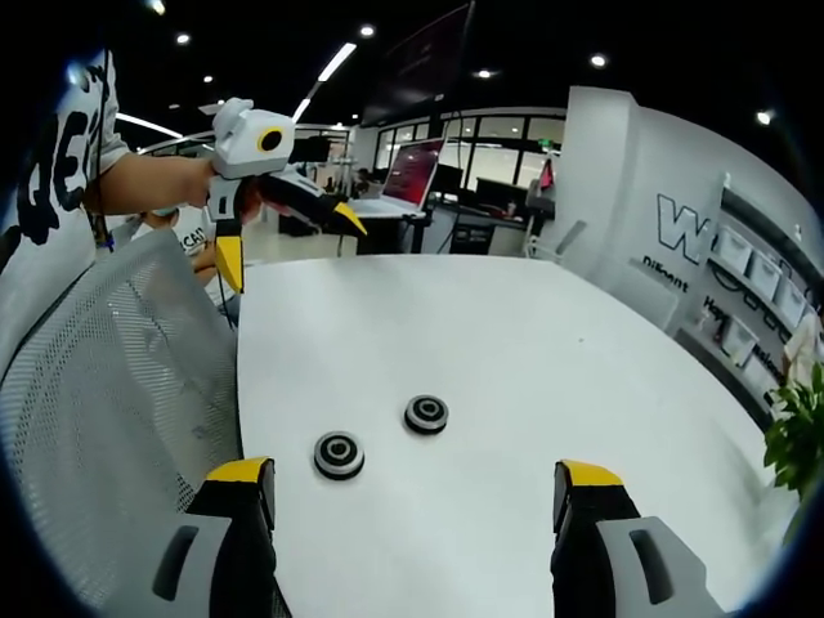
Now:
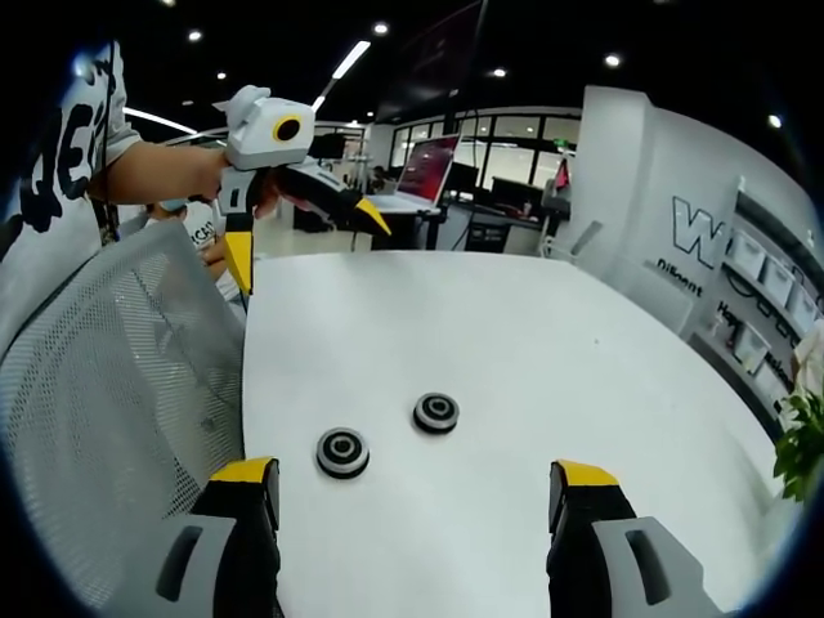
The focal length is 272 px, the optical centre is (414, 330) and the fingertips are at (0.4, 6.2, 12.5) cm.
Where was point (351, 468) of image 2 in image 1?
[347, 470]
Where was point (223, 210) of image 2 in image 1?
[212, 216]
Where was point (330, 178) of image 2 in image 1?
[309, 184]
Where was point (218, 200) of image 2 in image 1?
[207, 207]
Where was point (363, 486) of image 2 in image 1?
[359, 487]
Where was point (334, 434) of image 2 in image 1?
[330, 437]
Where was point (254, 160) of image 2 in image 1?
[239, 169]
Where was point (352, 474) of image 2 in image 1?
[348, 475]
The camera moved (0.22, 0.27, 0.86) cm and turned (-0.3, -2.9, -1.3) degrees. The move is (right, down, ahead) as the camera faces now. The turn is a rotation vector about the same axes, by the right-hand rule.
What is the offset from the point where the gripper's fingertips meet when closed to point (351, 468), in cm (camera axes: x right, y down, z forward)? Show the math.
Same point in image 1: (347, 470)
Lens distortion: too large to triangulate
Depth by eye ≈ 18.6 cm
Right of the camera ≈ -4.8 cm
Down from the camera ≈ 10.6 cm
Offset = (right, down, depth) − fingertips = (-4.8, 10.6, 18.6) − (0.4, 6.2, 12.5) = (-5.2, 4.4, 6.1) cm
Would the fingertips close on that exact spot? no
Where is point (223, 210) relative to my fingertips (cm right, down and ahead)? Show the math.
Same point in image 1: (212, 216)
Lens distortion: too large to triangulate
Depth by eye ≈ 16.9 cm
Right of the camera ≈ -15.8 cm
Down from the camera ≈ -10.0 cm
Offset = (right, down, depth) − fingertips = (-15.8, -10.0, 16.9) − (0.4, 6.2, 12.5) = (-16.2, -16.2, 4.4) cm
Would the fingertips close on that exact spot? no
